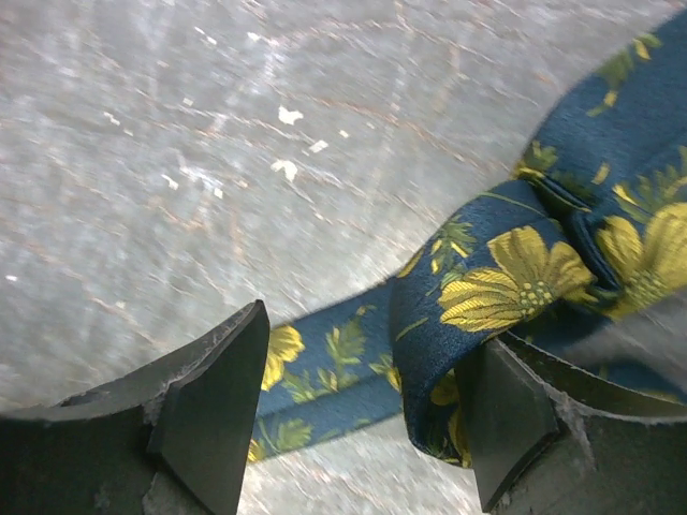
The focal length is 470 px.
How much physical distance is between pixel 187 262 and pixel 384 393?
0.400ft

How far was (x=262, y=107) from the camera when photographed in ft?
0.72

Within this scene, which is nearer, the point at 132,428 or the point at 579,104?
the point at 132,428

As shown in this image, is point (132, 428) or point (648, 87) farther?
point (648, 87)

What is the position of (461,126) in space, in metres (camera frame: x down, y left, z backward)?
(-0.051, -0.046, -0.177)

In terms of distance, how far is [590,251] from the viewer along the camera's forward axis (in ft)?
0.43

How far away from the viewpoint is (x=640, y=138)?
0.13 metres

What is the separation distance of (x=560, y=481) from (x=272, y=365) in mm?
153

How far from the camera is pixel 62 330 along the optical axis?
284 millimetres

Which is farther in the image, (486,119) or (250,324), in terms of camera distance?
(486,119)

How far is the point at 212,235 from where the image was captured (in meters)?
0.23

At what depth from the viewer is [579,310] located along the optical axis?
140 mm

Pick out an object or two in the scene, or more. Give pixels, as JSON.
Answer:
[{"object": "tie", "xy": [522, 279]}]

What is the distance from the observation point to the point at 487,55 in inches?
6.81

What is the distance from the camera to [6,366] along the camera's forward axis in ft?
1.01

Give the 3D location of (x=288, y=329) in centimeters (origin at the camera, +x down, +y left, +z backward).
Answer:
(3.2, 2.4, -20.6)

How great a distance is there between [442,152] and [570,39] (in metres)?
0.06

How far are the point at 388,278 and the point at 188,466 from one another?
0.12 meters
